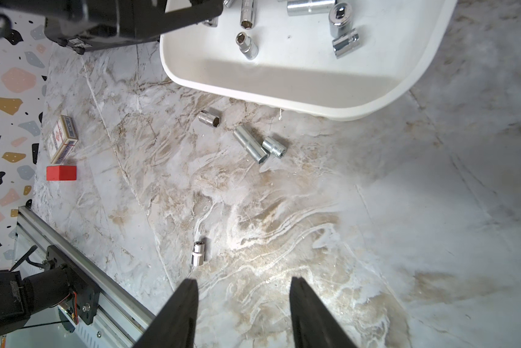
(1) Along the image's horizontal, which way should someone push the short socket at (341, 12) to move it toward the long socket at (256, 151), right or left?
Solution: left
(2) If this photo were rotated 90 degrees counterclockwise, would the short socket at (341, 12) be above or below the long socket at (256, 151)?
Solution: above
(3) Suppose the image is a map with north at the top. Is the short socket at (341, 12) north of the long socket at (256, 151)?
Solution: yes
